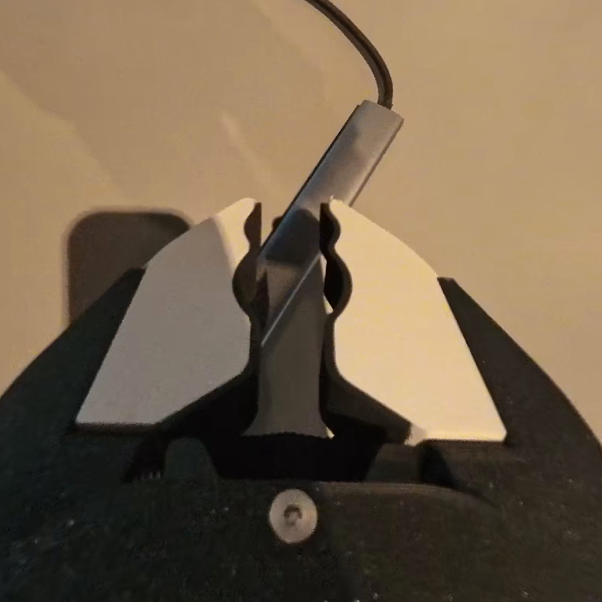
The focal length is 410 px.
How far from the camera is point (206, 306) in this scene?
8.6cm

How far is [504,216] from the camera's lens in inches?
7.74

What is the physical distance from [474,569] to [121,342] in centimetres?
6.3

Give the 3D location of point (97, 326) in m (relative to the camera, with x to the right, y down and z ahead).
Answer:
(-0.040, 0.004, 0.080)

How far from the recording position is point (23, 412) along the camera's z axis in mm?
67

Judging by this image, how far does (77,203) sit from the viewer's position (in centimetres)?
15.4

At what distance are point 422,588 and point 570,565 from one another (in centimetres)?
2.0

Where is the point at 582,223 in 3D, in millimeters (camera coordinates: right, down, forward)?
(142, -42, 206)

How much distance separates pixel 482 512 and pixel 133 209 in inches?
5.93

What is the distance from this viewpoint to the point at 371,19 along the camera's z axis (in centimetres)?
18.6

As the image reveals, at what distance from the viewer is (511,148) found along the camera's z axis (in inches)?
7.85

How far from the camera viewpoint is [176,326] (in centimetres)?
8.2

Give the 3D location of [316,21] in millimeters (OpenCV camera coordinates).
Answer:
(8, -138, 179)

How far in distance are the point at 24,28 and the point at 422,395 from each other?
204 millimetres

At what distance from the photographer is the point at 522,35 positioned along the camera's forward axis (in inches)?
8.06

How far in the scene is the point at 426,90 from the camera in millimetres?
190
